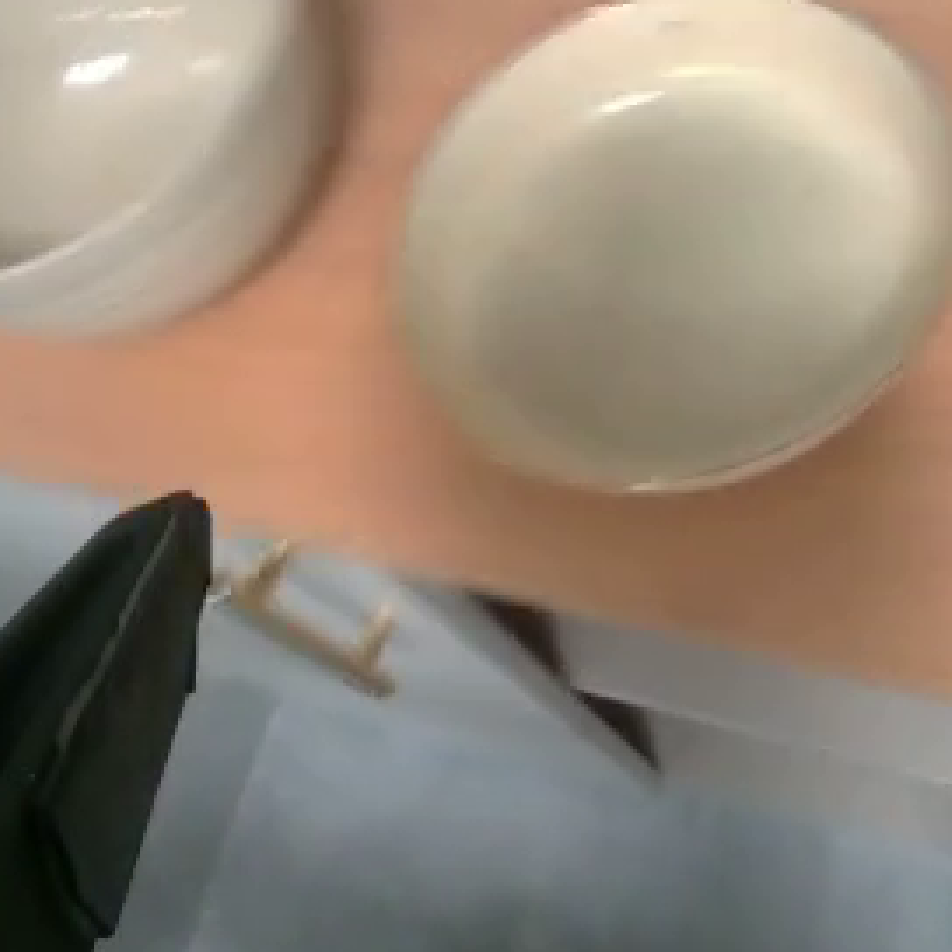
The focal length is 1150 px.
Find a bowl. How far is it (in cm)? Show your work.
Position in the image: (687, 225)
Endpoints: (478, 443), (882, 40)
Size in the image = sqrt((882 - 478)^2 + (443 - 40)^2) = 571 px
True size: about 15.1 cm
Distance = focal length * true size / size in the image = 1150 * 15.1 / 571 = 30.4 cm
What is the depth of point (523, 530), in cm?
30.0
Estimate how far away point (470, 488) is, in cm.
30.9
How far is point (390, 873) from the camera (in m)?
1.080
